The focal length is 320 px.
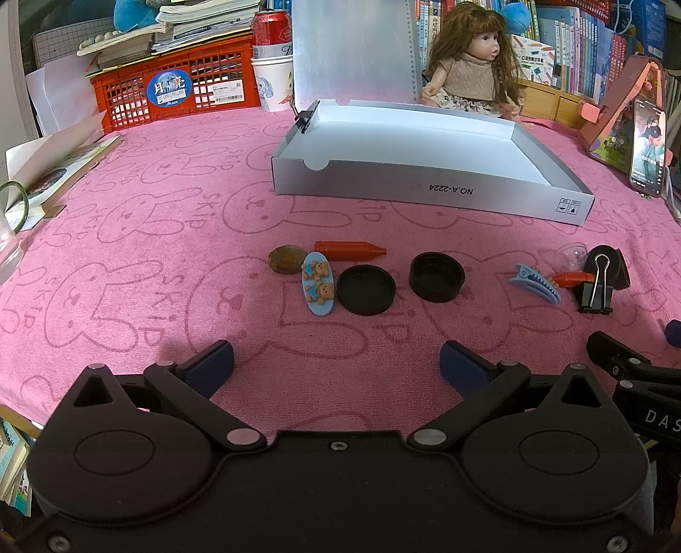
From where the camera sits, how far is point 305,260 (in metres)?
0.189

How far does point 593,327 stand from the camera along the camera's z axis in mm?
162

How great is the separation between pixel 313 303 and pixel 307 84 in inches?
17.05

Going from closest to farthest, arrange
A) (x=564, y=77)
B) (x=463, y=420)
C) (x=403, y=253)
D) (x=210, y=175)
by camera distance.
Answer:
1. (x=463, y=420)
2. (x=403, y=253)
3. (x=210, y=175)
4. (x=564, y=77)

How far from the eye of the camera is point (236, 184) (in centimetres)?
28.6

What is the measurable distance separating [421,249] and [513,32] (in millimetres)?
601

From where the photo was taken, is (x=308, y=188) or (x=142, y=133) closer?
(x=308, y=188)

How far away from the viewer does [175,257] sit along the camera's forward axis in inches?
8.23

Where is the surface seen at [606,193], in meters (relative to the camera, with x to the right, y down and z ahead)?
(0.378, -0.105, 0.321)

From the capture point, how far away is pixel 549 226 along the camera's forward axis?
243 millimetres

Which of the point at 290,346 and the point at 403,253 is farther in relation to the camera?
the point at 403,253

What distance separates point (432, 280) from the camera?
0.618ft

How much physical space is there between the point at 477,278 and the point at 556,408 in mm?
144

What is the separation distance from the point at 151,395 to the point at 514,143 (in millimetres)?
496

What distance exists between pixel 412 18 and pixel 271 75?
0.280 m

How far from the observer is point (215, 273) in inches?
7.77

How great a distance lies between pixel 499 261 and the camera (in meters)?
0.208

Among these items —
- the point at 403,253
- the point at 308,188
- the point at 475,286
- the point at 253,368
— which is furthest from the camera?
the point at 308,188

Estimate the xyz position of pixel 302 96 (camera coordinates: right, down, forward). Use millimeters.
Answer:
(-59, -280, 465)

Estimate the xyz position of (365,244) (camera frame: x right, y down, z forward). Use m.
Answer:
(0.017, -0.015, 0.206)

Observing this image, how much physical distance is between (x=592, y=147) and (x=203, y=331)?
64.5 cm

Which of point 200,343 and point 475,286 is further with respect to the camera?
point 475,286

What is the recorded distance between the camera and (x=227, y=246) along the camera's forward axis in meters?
0.218
